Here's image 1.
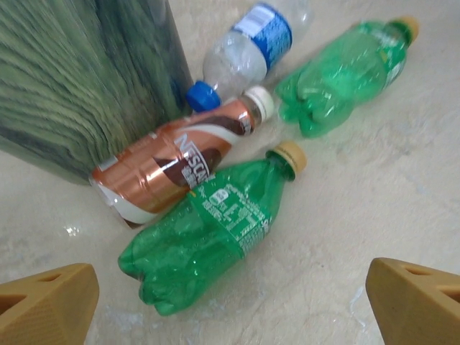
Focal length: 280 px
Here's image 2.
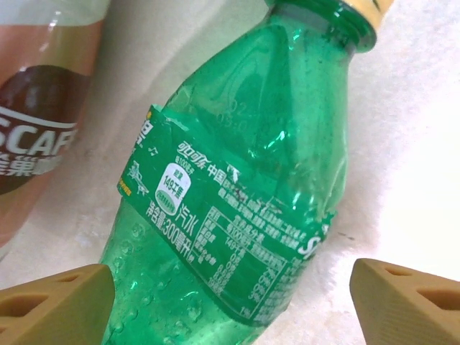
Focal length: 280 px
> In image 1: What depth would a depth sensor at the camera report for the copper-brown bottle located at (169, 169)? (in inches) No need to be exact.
The camera's distance to the copper-brown bottle located at (169, 169) comes out to 8 in.
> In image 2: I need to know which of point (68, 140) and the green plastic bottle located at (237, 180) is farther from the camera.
Ranking point (68, 140) and the green plastic bottle located at (237, 180) by depth, the farther comes out as point (68, 140).
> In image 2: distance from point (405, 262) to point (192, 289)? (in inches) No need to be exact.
Point (405, 262) and point (192, 289) are 3 in apart.
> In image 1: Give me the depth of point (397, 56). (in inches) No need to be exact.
Measured from the camera, point (397, 56) is 9 in away.
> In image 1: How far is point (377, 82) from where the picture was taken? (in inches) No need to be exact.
Point (377, 82) lies at roughly 9 in from the camera.
